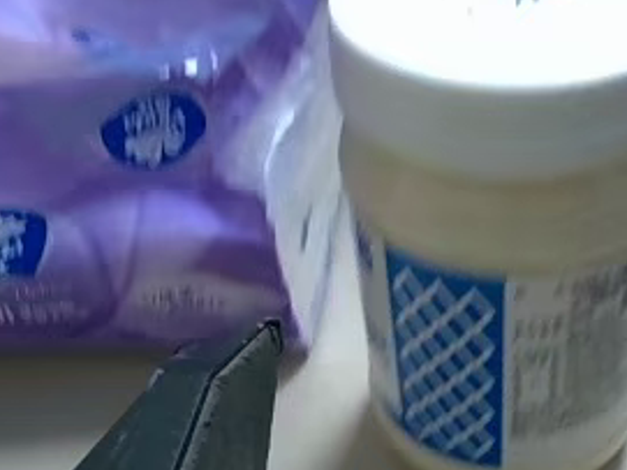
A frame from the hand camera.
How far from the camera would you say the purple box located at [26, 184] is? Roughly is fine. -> Depth: 0.19 m.
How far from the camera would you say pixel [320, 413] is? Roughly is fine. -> Depth: 0.19 m.
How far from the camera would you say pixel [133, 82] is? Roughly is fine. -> Depth: 0.20 m.
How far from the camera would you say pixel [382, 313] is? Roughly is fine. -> Depth: 0.15 m.
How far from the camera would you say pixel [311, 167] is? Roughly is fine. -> Depth: 0.22 m.
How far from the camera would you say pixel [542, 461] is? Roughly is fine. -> Depth: 0.15 m.
